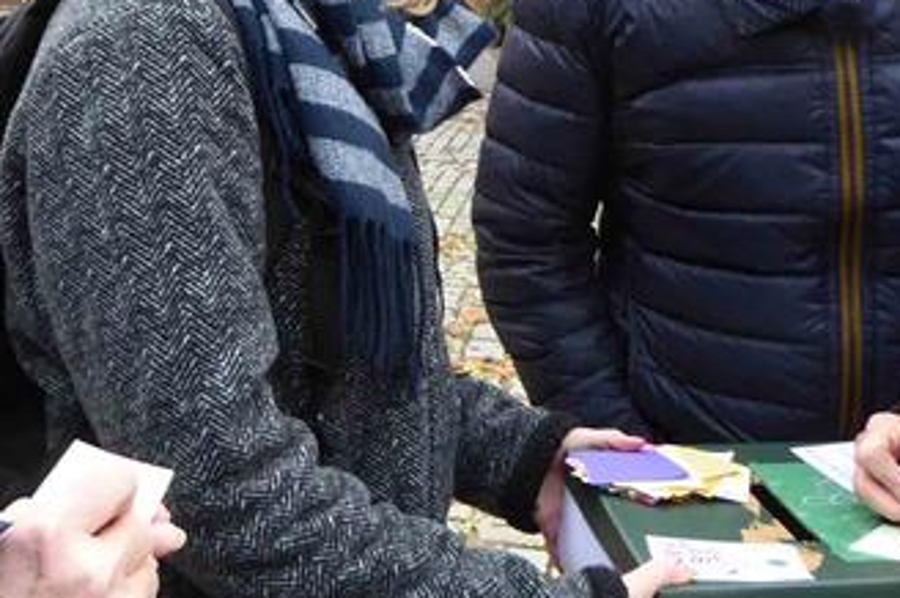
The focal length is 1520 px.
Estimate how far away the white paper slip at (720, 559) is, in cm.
135.9
